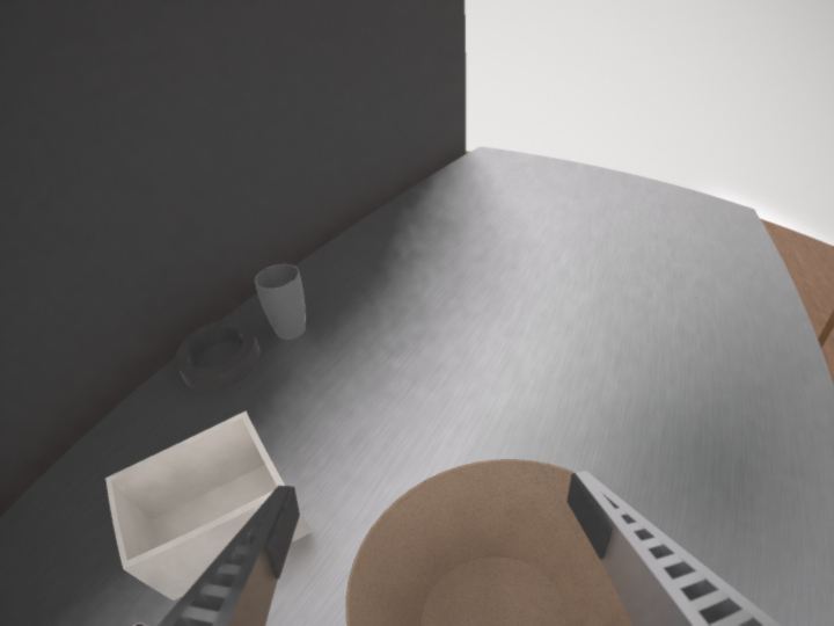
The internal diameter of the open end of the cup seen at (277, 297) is 0.053 m.
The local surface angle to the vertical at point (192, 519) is 90°.
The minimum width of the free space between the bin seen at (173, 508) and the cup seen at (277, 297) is 0.173 m.
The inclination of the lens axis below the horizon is 37°.
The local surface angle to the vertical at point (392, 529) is 17°.
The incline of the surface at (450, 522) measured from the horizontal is 65°.
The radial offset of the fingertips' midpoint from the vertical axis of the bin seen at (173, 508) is 0.198 m.
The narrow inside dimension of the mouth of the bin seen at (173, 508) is 0.079 m.
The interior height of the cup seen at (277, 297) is 0.079 m.
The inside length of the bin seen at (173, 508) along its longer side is 0.132 m.
